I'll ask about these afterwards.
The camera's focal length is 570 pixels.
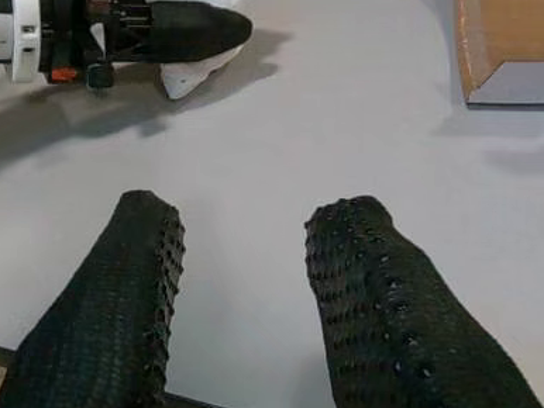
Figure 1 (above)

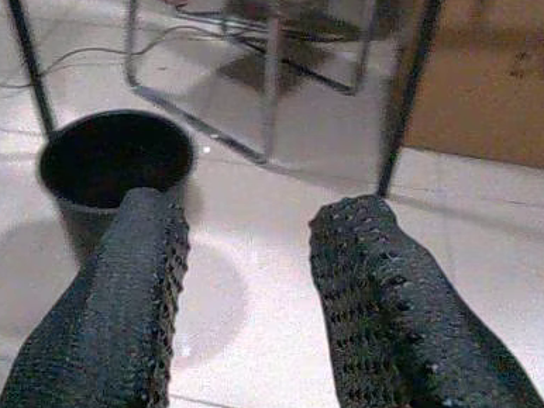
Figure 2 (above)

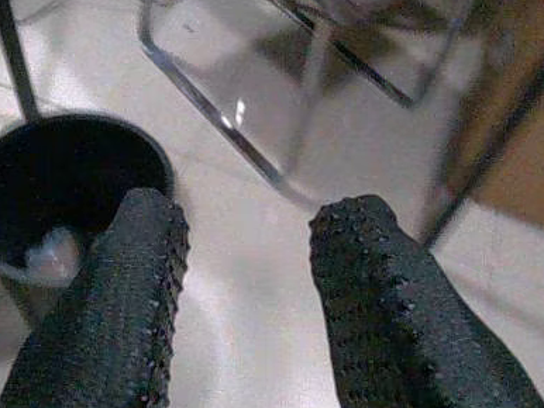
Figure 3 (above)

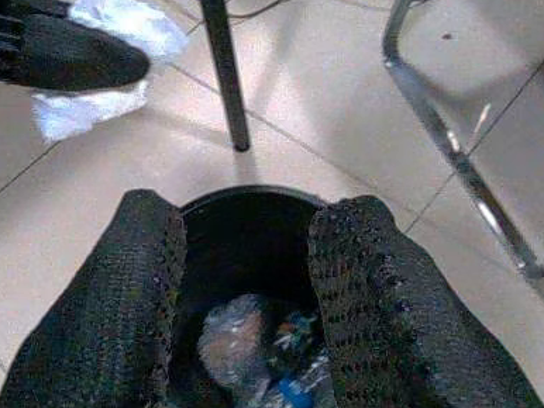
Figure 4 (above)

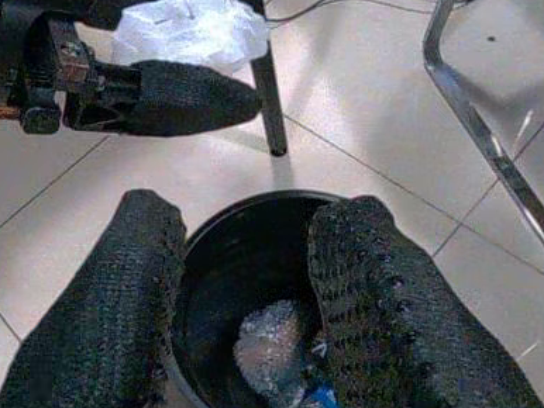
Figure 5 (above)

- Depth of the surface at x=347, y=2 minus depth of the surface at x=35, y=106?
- 0.879 m.
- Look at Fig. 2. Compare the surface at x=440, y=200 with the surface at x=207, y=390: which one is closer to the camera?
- The surface at x=207, y=390.
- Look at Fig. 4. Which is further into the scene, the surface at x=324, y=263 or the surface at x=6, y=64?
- The surface at x=6, y=64.
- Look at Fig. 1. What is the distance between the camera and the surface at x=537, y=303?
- 0.186 m.
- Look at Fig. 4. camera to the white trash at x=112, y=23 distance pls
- 0.221 m.
